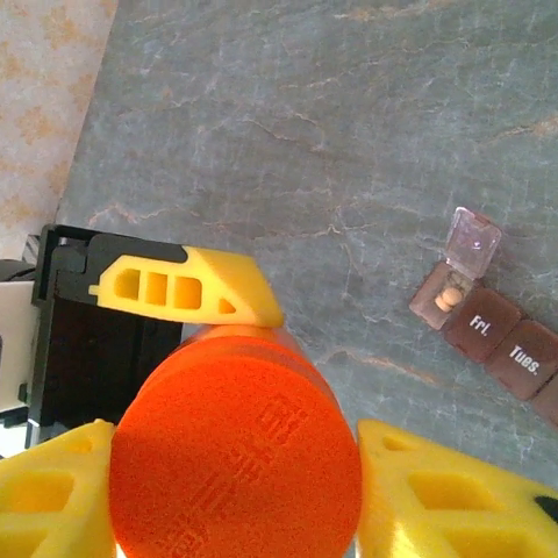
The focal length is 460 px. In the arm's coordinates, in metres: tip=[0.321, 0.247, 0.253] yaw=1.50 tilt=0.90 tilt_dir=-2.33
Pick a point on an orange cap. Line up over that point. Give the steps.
Orange cap: at (235, 462)
Going straight down, the gripper lands at: (243, 446)
Error right in the picture: about 0.010 m
Error up in the picture: about 0.002 m
Picture right, in the arm's axes = (cos(yaw), sin(yaw)) = (cos(1.50), sin(1.50)) = (0.071, 0.997)
Picture up, in the arm's axes = (-sin(yaw), cos(yaw)) = (-0.997, 0.071)
Move = error right * picture right + error up * picture up = 0.010 * (0.071, 0.997) + 0.002 * (-0.997, 0.071) = (-0.001, 0.010) m
New position = tip + move = (0.321, 0.247) + (-0.001, 0.010) = (0.320, 0.257) m
Distance to move = sqrt((-0.001)^2 + 0.010^2) = 0.010 m
Lined up already (within 0.02 m)? 0.010 < 0.02, so yes
